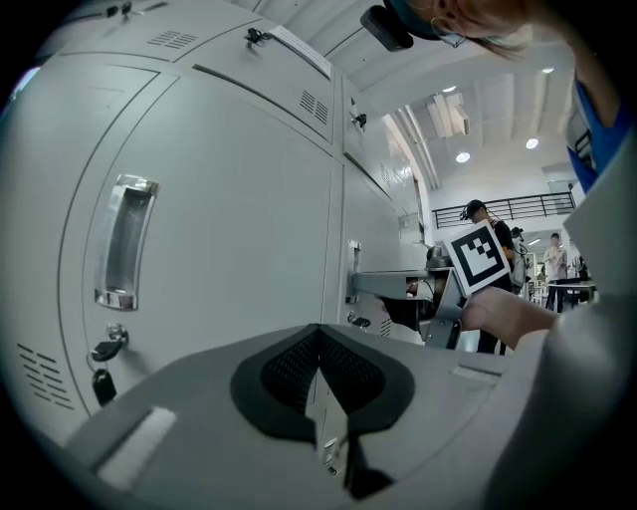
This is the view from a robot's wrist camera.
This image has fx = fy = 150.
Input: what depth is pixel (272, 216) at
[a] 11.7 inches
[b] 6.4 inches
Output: [b]
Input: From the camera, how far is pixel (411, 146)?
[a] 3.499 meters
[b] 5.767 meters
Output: [a]
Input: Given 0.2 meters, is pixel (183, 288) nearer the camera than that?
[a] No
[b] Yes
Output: [b]
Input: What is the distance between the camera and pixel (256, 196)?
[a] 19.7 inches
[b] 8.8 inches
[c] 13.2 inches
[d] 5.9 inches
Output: [d]
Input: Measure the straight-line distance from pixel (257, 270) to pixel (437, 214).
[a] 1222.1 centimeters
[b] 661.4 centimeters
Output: [b]
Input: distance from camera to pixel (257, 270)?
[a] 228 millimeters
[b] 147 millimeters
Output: [b]
